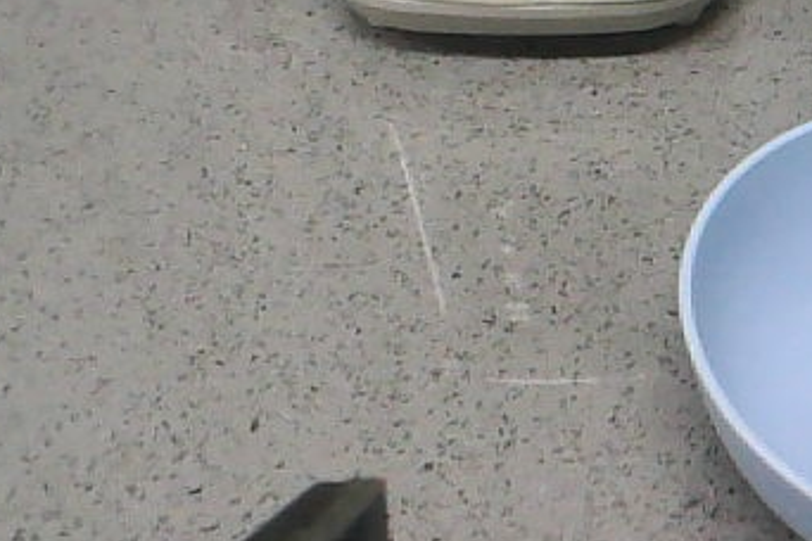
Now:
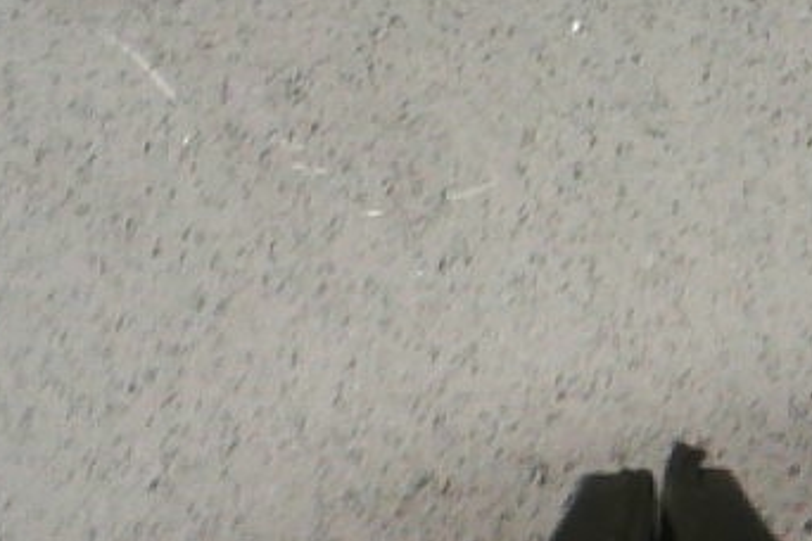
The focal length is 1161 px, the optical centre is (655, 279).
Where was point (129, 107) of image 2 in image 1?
[447, 162]
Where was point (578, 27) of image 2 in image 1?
out of view
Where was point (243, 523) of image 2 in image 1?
[520, 504]
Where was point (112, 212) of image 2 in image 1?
[422, 236]
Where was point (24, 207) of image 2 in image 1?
[341, 222]
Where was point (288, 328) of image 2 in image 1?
[577, 348]
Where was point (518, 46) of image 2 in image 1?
hidden
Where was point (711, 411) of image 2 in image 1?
out of view
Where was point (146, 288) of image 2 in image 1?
[446, 298]
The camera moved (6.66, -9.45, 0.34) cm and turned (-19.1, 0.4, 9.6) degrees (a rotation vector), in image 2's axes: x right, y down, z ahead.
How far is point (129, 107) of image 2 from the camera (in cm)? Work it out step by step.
In image 1: (447, 162)
Lens distortion: small
Without the rotation = (447, 162) rotated by (19.1, -0.4, -9.6) degrees = (367, -215)
Parallax in y = -215 - 107 = -322 px
Pixels from centre = -215 - 279 = -494 px
Depth = (focal length * move down - pixels from centre * move ahead) / parallax = (1161 * (-9.45) - (-494) * 0.34) / (-322) = (-10971.45 - (-167.96)) / (-322) = -10803.49 / (-322) = 33.6 cm
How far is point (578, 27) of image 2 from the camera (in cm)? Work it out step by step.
In image 1: out of view, so can't triangulate
Estimated depth: about 33.0 cm
